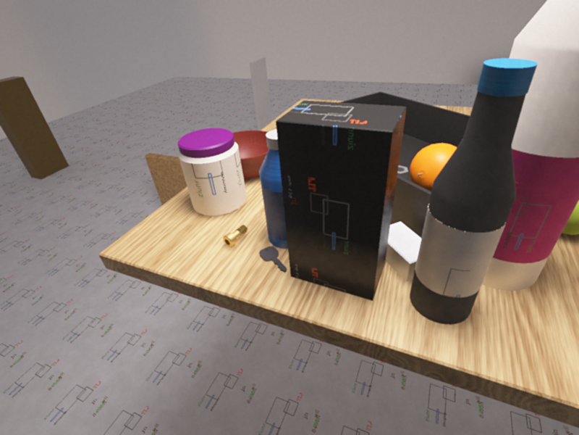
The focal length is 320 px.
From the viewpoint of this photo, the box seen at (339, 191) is 11 inches away.
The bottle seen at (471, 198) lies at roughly 9 inches from the camera.
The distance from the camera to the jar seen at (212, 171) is 18 inches.
